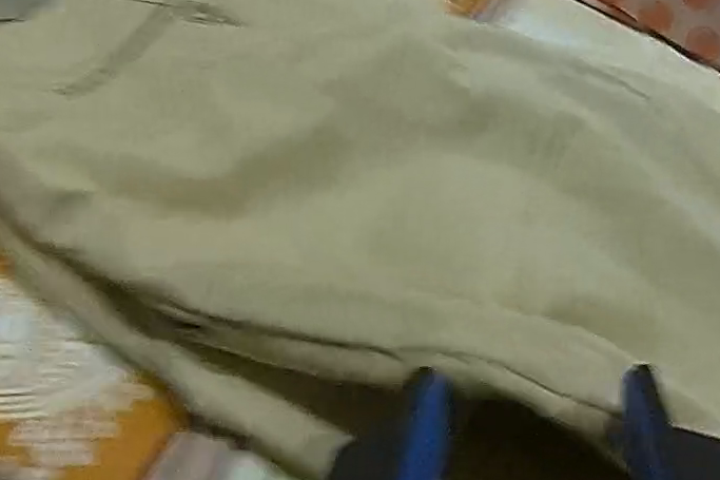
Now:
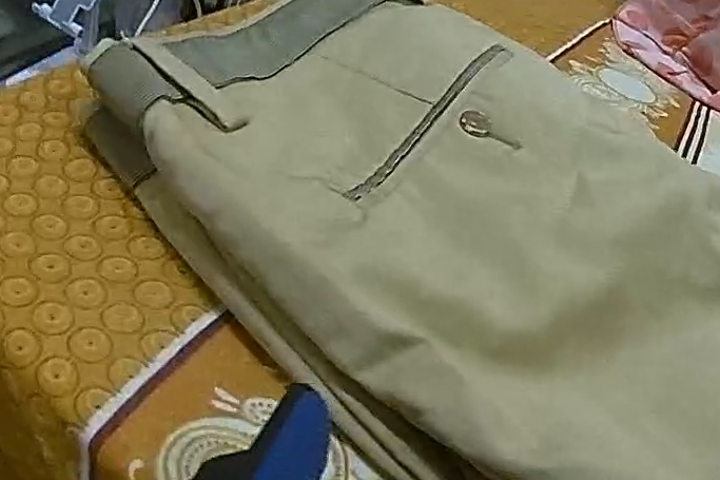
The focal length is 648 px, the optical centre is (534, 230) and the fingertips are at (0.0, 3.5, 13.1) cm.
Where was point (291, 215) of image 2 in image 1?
[2, 116]
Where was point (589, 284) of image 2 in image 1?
[286, 127]
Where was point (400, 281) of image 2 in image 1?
[86, 150]
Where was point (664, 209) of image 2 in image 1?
[388, 50]
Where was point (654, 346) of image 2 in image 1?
[374, 182]
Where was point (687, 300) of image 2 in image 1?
[422, 137]
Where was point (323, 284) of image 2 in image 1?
[15, 165]
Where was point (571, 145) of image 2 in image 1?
[296, 12]
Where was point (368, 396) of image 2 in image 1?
[51, 256]
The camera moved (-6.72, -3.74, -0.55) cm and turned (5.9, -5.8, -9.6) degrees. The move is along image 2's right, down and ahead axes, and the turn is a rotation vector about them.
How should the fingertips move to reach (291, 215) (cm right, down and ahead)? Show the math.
Same point in image 1: (2, 116)
Lens distortion: too large to triangulate
Depth ~ 15.9 cm
Right of the camera ~ -6.3 cm
Down from the camera ~ -0.4 cm
Offset = (right, down, depth) - fingertips = (-6.3, -0.4, 15.9) - (0.0, 3.5, 13.1) = (-6.3, -3.9, 2.8) cm
If I closed now, would that point be between the fingertips? no
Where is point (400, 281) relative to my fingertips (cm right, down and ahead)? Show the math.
Same point in image 1: (86, 150)
Lens distortion: too large to triangulate
Depth ~ 16.1 cm
Right of the camera = (x - centre x) * depth / focal length = (400 - 534) * 16.1 / 648 = -3.3 cm
Down from the camera = (y - centre y) * depth / focal length = (281 - 230) * 16.1 / 648 = 1.3 cm
Offset = (right, down, depth) - fingertips = (-3.3, 1.3, 16.1) - (0.0, 3.5, 13.1) = (-3.3, -2.2, 3.0) cm
If I closed now, would that point be between the fingertips? no
